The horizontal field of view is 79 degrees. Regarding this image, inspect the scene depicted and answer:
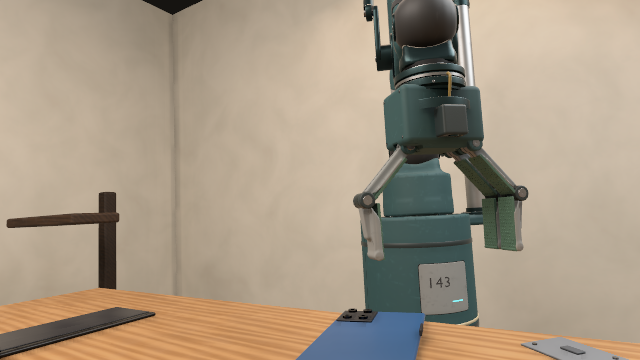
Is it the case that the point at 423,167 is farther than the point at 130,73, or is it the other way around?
the point at 130,73

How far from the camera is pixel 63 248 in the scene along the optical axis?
2232 millimetres

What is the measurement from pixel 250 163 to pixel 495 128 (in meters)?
1.469

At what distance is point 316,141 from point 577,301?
145.4 cm

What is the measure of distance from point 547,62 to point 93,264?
2.654 meters

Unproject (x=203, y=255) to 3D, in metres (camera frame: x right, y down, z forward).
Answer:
(-0.814, 0.527, 2.717)

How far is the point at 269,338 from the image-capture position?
61.6cm

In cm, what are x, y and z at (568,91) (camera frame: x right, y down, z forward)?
(103.2, -36.8, 161.5)

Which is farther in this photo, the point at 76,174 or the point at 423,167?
the point at 76,174

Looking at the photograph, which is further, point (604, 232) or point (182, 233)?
point (182, 233)

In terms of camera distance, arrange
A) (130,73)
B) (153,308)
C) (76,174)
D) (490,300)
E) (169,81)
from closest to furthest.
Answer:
(153,308), (490,300), (76,174), (130,73), (169,81)

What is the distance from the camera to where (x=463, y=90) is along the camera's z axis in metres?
0.482

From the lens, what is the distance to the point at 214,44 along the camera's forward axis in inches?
108.83

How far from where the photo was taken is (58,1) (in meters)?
2.329

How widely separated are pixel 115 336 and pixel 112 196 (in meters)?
1.365

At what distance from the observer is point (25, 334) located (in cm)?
67.3

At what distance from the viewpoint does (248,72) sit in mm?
2577

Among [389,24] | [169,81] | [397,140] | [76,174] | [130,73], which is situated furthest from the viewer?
[169,81]

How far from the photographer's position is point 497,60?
1766 mm

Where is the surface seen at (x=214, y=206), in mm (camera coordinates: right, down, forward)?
(-728, 183, 2683)

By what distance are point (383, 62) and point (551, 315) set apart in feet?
4.956

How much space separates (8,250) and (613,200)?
2815 millimetres

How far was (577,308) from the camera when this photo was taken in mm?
1561
